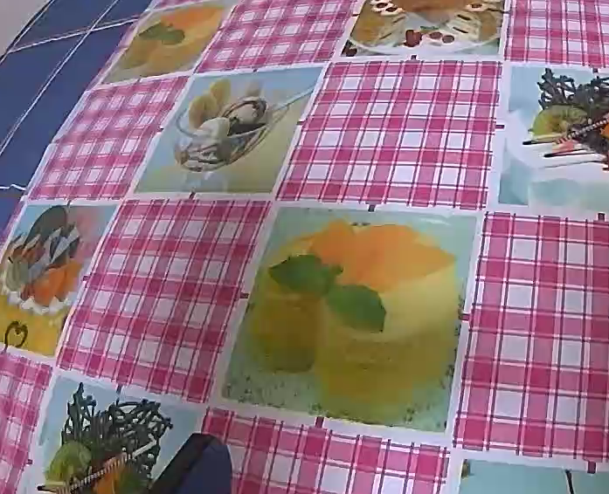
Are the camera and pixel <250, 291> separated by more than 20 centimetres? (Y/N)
Y
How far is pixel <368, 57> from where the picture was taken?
37.0 centimetres
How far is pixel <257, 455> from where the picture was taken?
24.1 centimetres
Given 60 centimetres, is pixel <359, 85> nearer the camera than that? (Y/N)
Y
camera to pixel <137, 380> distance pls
28.7 centimetres
